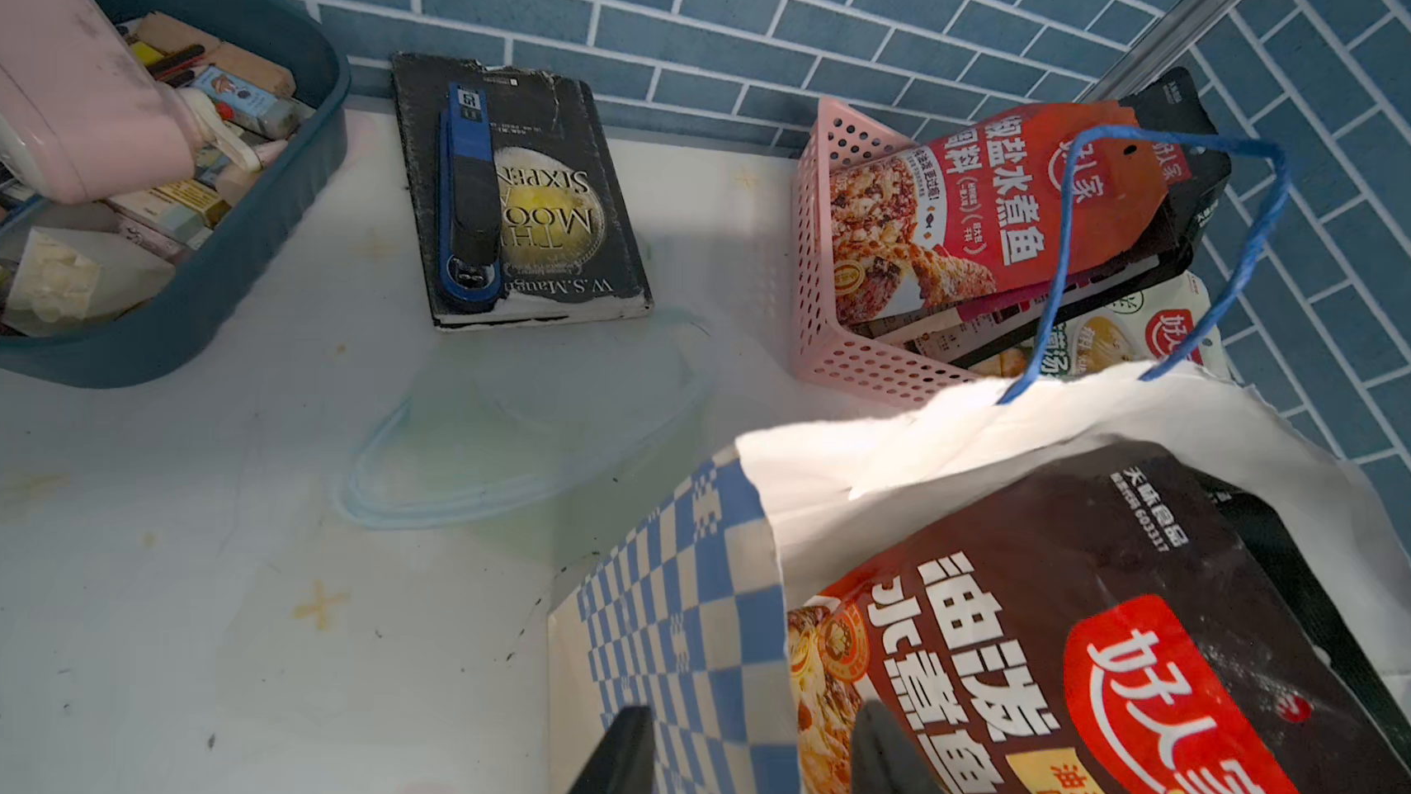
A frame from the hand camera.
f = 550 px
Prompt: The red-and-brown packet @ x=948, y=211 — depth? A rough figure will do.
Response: 46 centimeters.

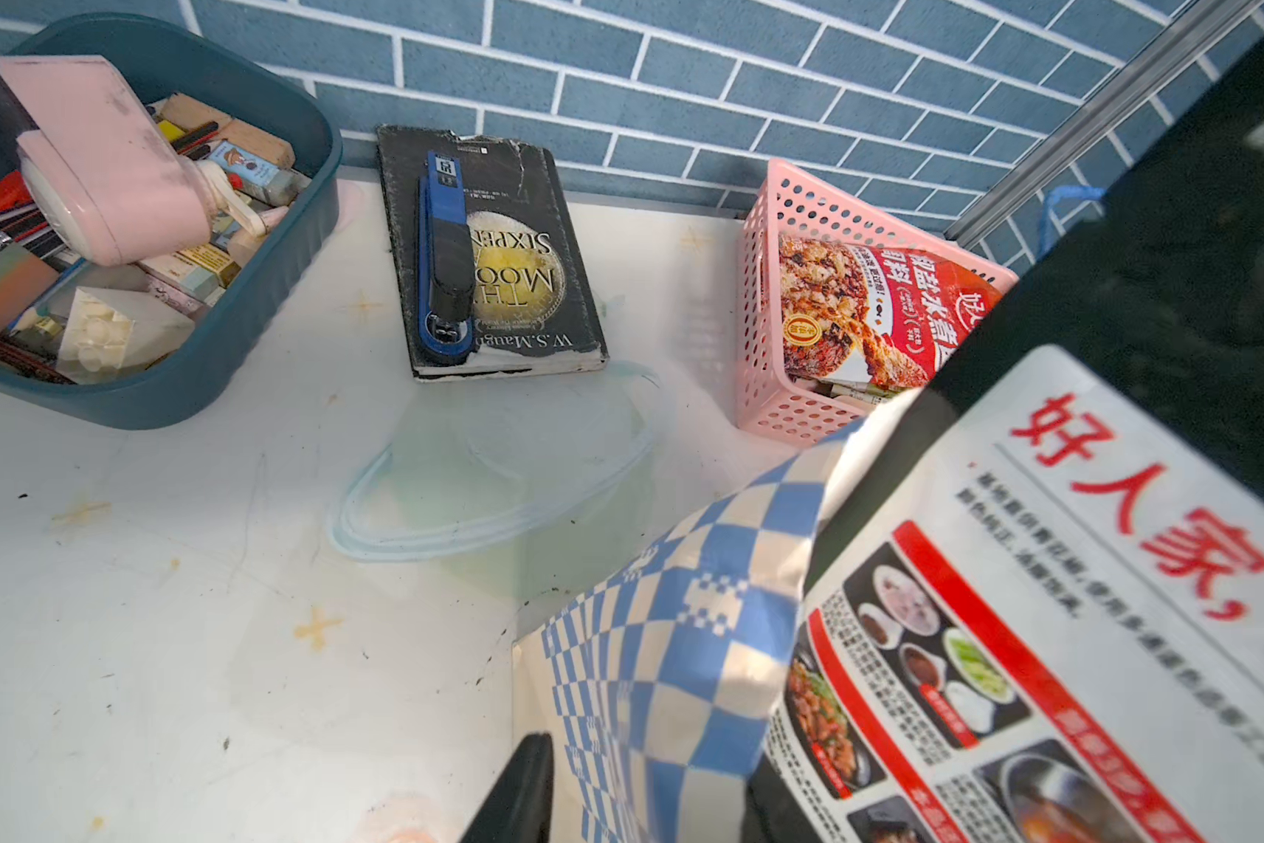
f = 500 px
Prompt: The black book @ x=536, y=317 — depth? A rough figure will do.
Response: 39 centimeters.

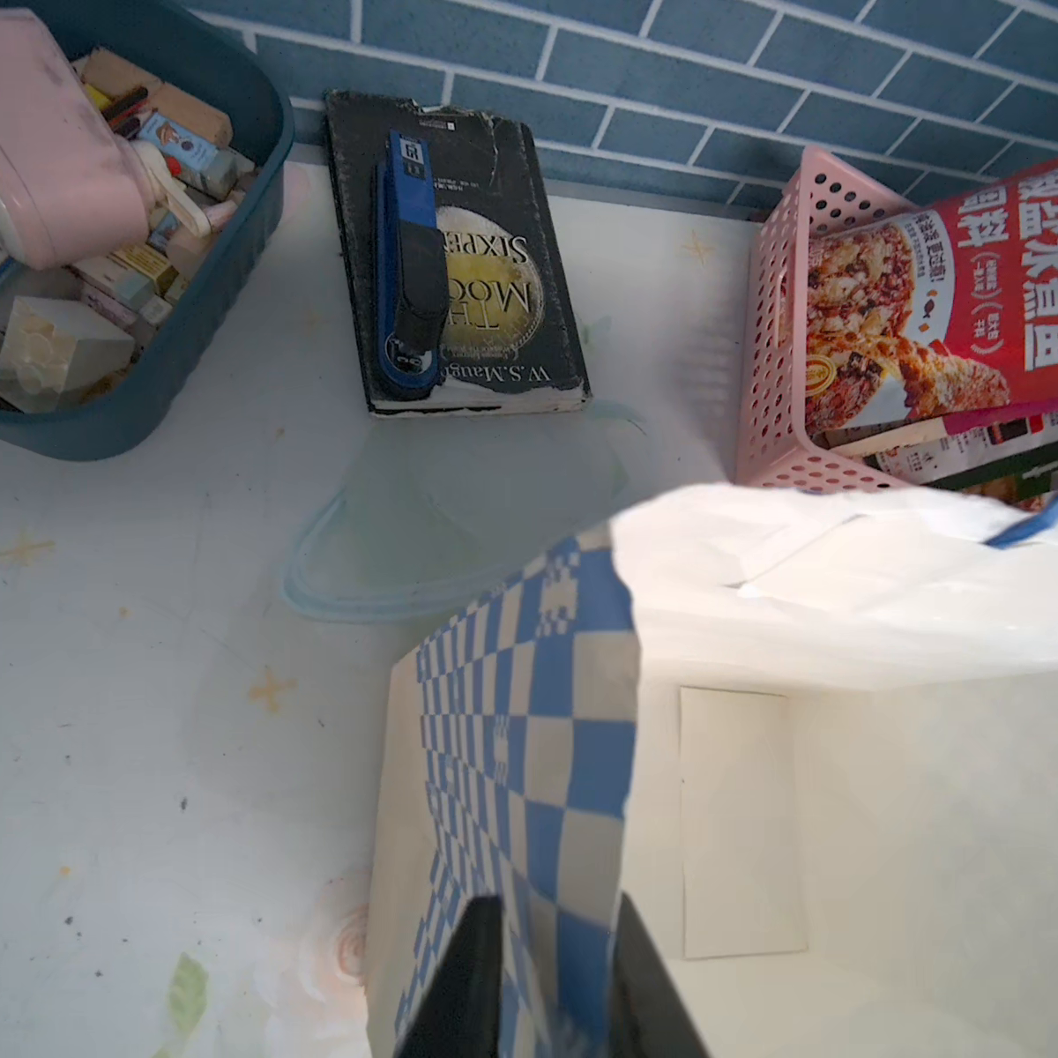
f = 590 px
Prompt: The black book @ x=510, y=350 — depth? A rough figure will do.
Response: 40 centimeters.

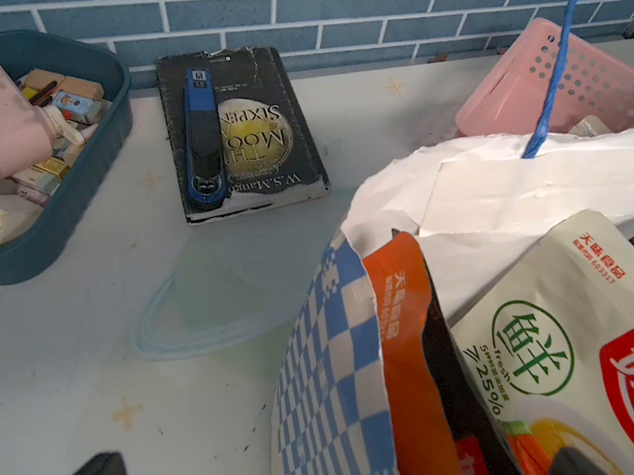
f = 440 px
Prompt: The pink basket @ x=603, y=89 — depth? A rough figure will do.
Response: 52 centimeters.

